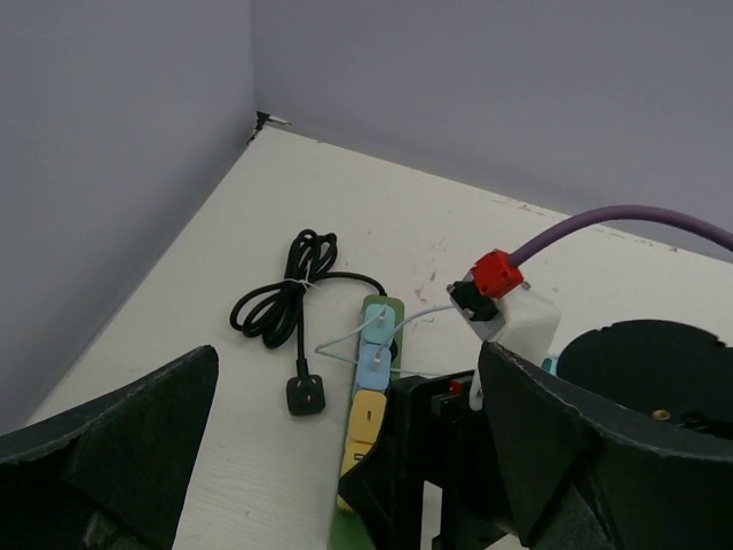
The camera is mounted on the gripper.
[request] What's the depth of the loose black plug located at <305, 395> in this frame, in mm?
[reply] 408mm.
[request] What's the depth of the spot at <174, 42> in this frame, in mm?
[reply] 474mm.
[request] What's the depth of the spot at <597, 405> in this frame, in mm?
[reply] 93mm.
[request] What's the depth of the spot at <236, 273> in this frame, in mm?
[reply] 514mm.
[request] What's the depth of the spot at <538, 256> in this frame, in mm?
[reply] 606mm.
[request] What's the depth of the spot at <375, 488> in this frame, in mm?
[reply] 265mm.
